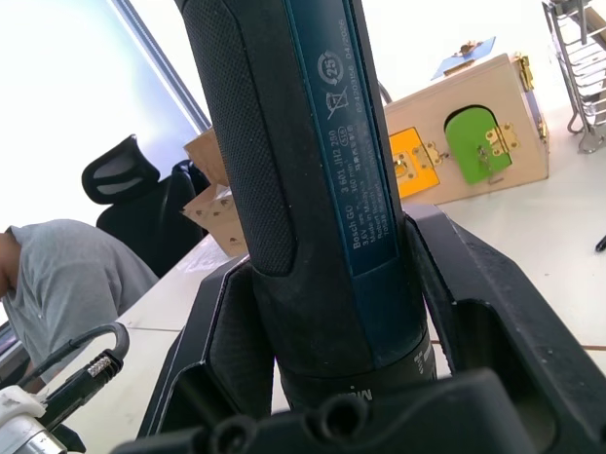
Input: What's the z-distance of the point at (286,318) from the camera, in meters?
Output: 0.076
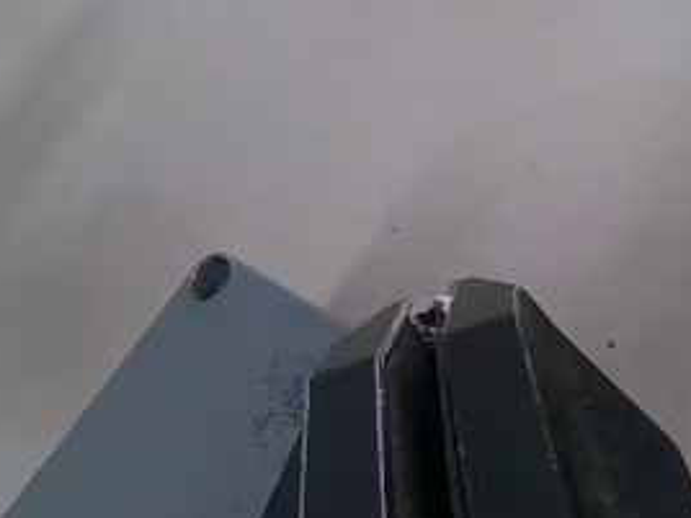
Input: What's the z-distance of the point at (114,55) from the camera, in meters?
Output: 0.277
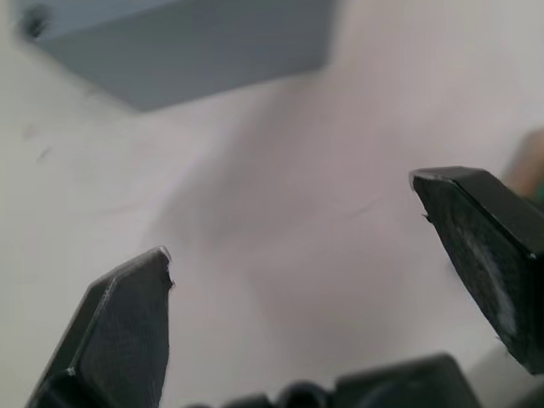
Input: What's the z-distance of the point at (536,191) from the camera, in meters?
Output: 0.121
